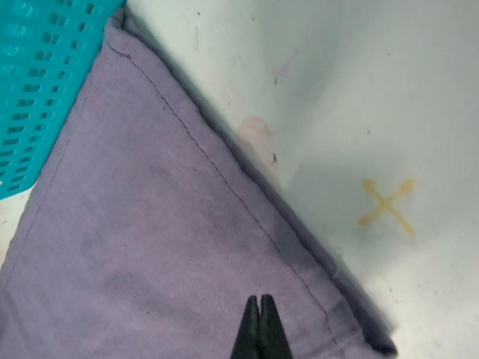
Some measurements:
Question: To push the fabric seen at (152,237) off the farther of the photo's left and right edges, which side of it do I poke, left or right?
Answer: left

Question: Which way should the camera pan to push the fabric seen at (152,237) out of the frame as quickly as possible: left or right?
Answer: right

